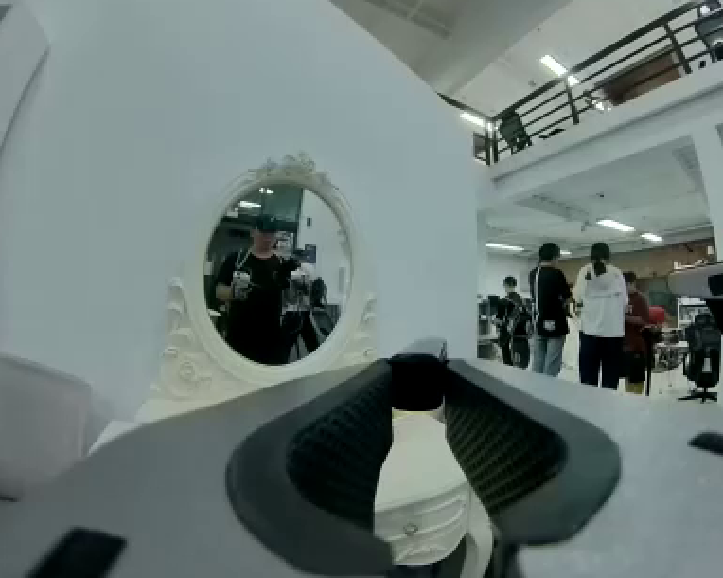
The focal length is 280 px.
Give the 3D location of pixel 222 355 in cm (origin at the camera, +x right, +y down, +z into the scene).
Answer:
(-39.2, 19.5, 80.8)

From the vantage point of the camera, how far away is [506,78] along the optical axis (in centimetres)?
383.0

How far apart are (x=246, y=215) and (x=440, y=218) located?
737 millimetres

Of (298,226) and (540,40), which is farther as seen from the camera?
(540,40)

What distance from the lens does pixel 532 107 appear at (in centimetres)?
298.8

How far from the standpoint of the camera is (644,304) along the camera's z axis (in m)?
2.21

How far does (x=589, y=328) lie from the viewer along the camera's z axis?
2079 millimetres

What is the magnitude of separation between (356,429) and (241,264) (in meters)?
0.85

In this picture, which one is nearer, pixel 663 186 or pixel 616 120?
pixel 616 120

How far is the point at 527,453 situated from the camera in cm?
6.8

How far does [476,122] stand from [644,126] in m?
2.38

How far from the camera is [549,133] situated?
2.62m

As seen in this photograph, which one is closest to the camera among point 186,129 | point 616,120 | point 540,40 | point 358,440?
point 358,440

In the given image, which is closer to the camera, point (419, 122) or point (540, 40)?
point (419, 122)

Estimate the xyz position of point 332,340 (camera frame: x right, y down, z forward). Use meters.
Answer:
(-0.094, 0.164, 0.938)

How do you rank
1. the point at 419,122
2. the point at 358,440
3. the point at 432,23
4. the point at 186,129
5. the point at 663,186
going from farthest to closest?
the point at 432,23
the point at 663,186
the point at 419,122
the point at 186,129
the point at 358,440

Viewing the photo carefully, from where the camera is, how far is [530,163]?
8.851ft

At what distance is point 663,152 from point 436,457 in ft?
10.01

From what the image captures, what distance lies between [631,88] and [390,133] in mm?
3106

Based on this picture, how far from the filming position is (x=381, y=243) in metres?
1.02

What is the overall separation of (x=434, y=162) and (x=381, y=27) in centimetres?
470.6

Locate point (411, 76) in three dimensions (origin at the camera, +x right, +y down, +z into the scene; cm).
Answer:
(20.4, -97.0, 106.7)

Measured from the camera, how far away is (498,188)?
3.24m
